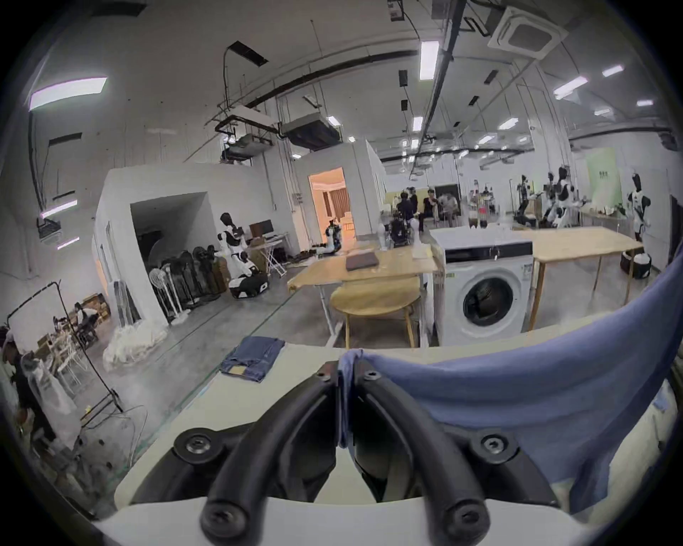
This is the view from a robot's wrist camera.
Camera-to-surface at <177, 274> range?
3.12 meters
Can you measure the surface at <345, 159> to the surface at <216, 362>?
5.71 meters
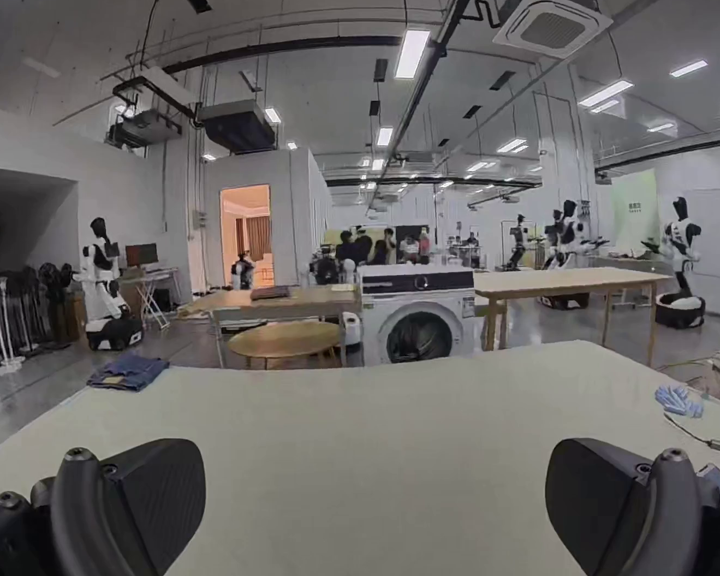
Camera-to-surface at <571, 169> range?
5.37 meters
Can you measure the surface at <571, 169> to the surface at <588, 277>?
5.28 meters
